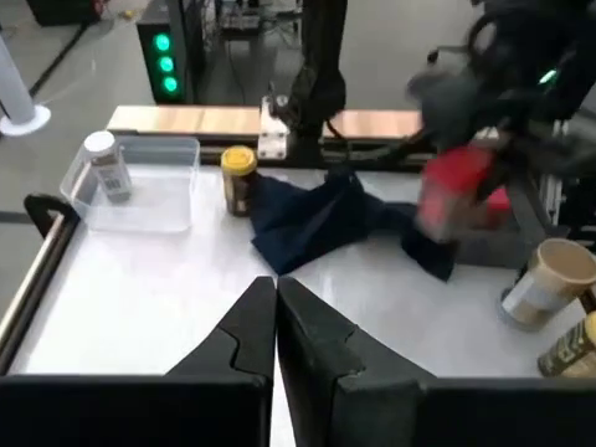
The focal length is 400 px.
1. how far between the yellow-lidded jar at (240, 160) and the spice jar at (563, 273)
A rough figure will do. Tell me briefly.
Somewhere around 0.40 m.
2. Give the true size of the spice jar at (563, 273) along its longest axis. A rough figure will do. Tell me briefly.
Approximately 0.12 m.
